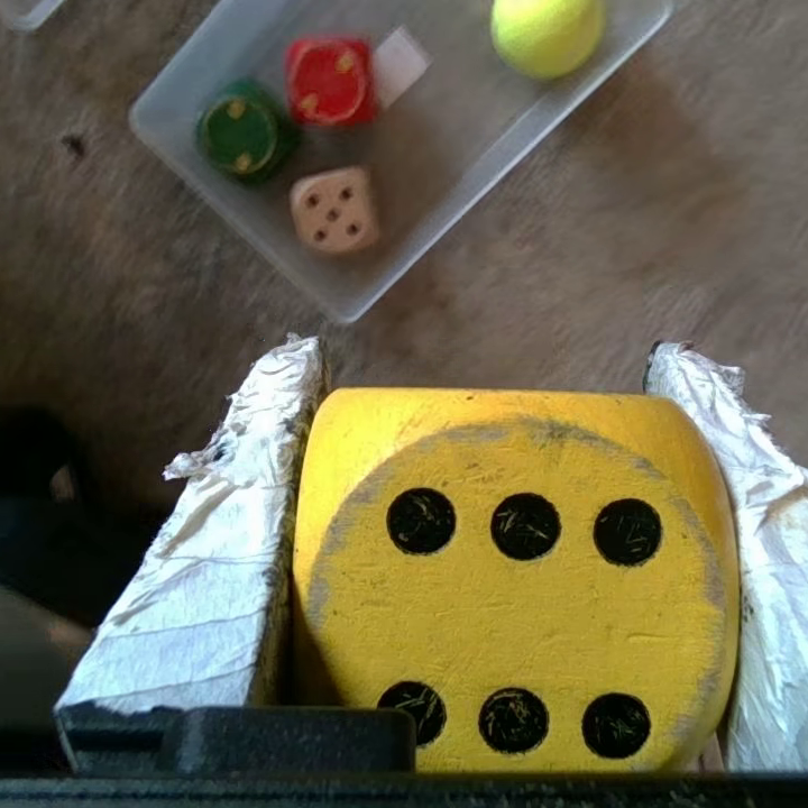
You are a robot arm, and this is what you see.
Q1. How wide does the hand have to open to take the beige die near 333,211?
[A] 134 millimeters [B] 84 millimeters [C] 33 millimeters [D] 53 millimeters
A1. [D]

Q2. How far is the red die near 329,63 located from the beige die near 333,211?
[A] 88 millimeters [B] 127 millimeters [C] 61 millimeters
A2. [A]

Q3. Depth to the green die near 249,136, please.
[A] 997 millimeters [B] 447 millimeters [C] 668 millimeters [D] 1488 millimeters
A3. [B]

